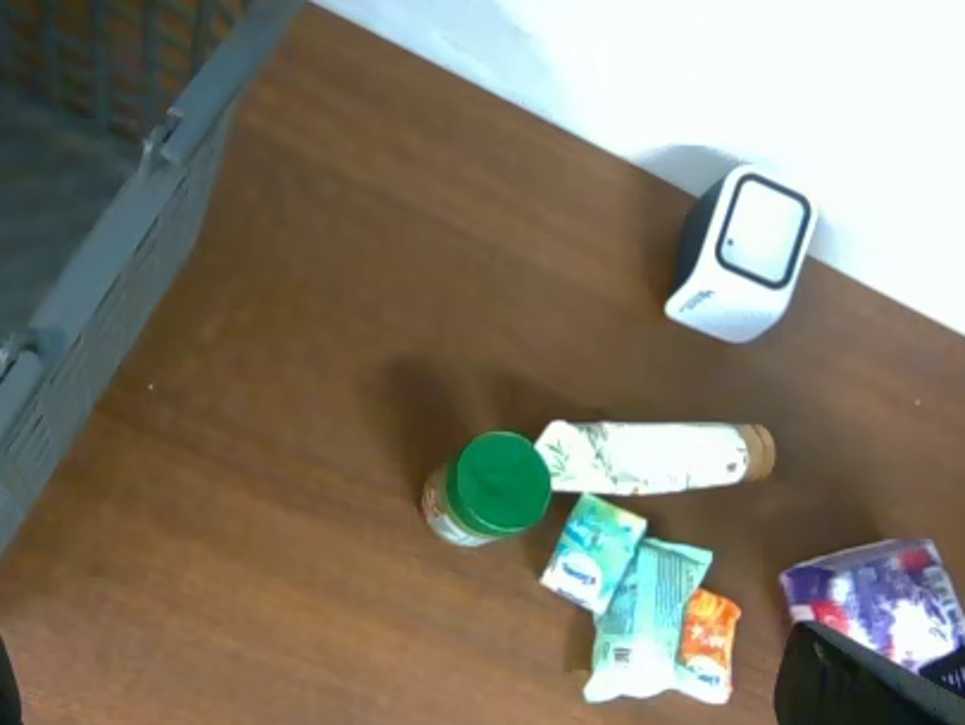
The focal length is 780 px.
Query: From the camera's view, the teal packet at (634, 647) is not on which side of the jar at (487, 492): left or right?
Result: left
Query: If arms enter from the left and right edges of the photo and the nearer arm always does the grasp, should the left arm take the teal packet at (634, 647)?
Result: no
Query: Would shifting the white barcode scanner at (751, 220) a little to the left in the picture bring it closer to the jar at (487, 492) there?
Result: yes
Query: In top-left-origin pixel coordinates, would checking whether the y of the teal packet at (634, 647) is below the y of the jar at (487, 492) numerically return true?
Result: no
